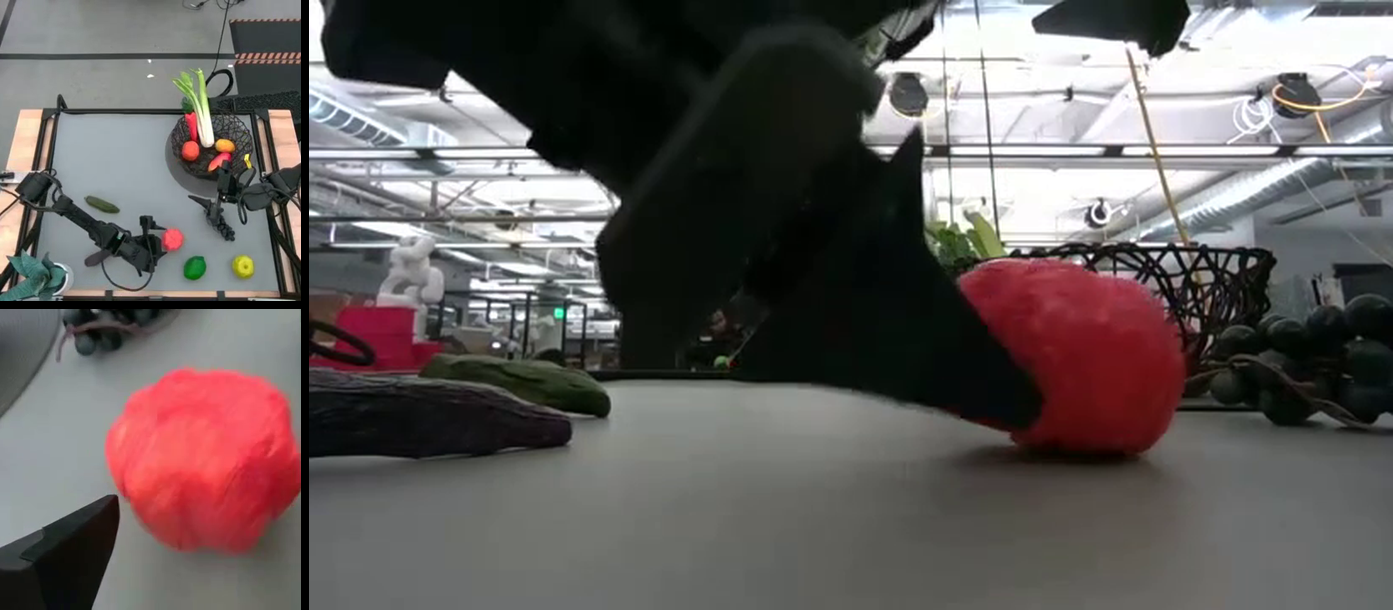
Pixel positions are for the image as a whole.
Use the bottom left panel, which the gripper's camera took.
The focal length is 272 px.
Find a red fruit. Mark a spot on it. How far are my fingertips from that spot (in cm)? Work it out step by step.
Where the fingertips would meet: at (211, 509), depth ≈ 11.0 cm
Red fruit: at (205, 459), depth ≈ 8.0 cm
Ahead = object depth - fingertip depth = 8.0 - 11.0 = -3.0 cm
Right of the fingertips ≈ -0.4 cm
Down from the fingertips ≈ -2.0 cm
Distance = √(ahead² + right² + down²) = √((-3.0)² + (-0.4)² + (-2.0)²) = 3.6 cm
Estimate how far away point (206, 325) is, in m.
0.218
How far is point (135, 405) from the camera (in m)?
0.100
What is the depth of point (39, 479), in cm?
17.8
